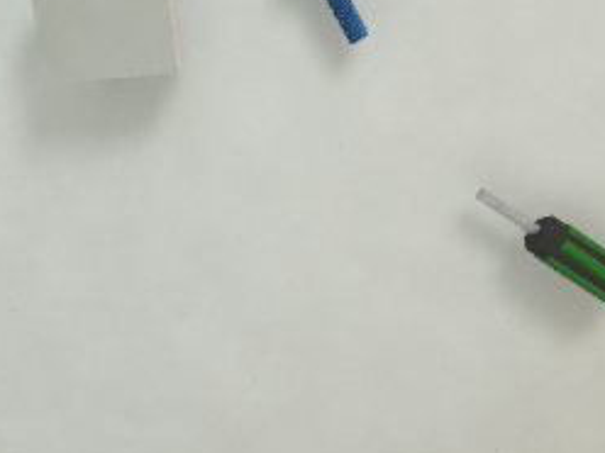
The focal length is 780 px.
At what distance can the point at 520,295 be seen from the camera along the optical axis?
0.429 m

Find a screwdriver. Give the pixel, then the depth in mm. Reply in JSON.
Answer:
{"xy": [574, 254], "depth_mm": 391}

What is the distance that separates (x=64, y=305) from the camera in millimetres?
448

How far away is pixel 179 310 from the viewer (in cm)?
44.5

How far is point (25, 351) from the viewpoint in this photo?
0.466 m

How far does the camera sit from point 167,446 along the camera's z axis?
496 millimetres

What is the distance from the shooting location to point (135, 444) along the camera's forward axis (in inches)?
19.56

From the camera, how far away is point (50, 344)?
46.2 centimetres
